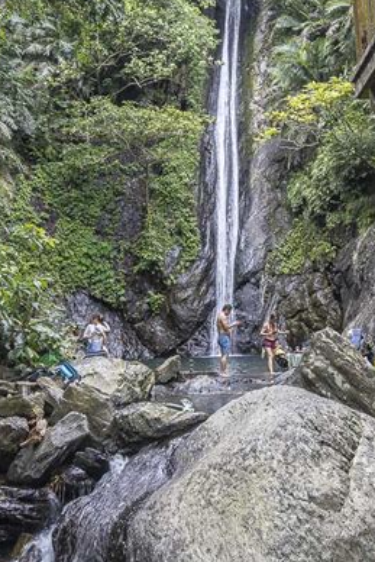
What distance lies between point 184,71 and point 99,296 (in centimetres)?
992

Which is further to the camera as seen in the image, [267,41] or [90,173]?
[267,41]

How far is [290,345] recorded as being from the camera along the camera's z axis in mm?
16413

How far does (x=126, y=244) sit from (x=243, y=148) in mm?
6038

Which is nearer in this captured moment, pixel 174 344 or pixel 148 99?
pixel 174 344

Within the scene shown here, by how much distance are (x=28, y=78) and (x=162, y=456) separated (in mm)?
16599

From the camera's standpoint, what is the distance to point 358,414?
15.5 ft

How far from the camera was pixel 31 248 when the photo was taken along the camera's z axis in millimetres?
12868

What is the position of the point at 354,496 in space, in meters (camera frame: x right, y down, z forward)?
(1.11, 1.42, 4.00)

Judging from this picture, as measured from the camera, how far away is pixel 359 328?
1305cm

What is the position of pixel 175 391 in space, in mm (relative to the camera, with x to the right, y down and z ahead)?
(-196, 2051, 11419)

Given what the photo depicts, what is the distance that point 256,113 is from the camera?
22703 millimetres

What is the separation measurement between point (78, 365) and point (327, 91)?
9414 millimetres

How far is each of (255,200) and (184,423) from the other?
14.2m

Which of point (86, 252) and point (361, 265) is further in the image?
point (86, 252)

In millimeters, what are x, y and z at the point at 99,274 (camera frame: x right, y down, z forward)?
(-2817, -248, 19547)

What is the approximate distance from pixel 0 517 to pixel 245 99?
20597 mm

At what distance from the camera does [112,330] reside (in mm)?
18847

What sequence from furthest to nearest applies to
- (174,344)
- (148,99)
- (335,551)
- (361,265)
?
(148,99), (174,344), (361,265), (335,551)

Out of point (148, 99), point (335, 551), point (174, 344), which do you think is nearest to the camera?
point (335, 551)

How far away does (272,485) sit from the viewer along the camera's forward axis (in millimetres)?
4097

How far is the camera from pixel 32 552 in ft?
19.3

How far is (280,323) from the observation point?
55.9 ft
